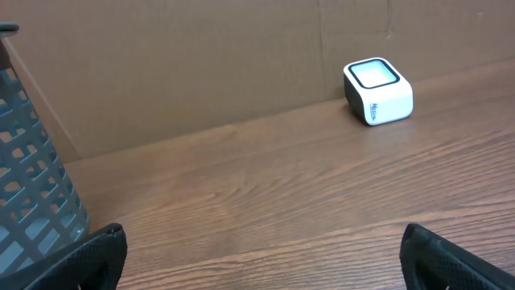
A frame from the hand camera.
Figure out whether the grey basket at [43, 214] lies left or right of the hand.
The grey basket at [43, 214]? left.
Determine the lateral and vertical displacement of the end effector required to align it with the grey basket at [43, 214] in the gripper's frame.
Move the gripper 0.226 metres left and 0.112 metres down.
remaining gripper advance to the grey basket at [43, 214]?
Roughly 0.141 metres.
